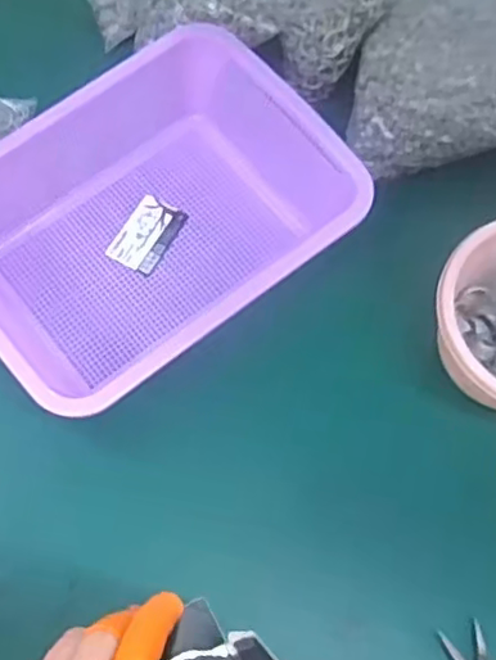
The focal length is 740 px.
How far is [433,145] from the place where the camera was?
2.121 ft

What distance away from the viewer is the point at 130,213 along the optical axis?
0.64 meters

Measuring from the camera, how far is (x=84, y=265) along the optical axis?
61.9 centimetres

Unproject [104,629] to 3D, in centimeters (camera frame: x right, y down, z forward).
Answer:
(-6.8, 14.1, 33.1)

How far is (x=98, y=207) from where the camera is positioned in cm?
64.4

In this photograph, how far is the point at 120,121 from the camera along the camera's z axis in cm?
64.6

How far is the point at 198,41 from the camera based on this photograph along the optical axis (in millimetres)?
619

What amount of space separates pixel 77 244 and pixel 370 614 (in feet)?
1.26

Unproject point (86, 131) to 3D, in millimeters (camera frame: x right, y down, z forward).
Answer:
(-139, -167, 627)

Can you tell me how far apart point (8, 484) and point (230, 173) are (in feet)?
1.08

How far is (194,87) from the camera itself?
0.65 metres

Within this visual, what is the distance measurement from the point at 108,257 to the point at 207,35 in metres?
0.20

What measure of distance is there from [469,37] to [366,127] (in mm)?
108

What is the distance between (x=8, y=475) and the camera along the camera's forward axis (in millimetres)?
575

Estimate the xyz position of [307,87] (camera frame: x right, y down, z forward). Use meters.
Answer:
(0.049, -0.216, 0.697)

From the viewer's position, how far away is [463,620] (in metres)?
0.55
